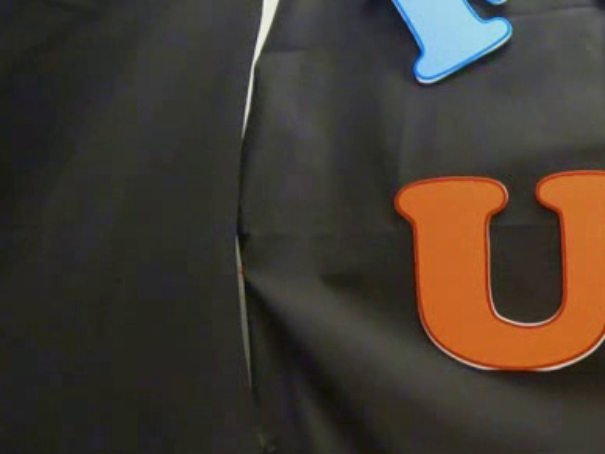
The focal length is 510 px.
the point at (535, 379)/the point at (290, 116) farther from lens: the point at (290, 116)
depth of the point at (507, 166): 59 cm
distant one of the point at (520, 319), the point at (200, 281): the point at (200, 281)
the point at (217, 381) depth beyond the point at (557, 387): 20 cm
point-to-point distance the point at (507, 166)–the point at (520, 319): 22 cm
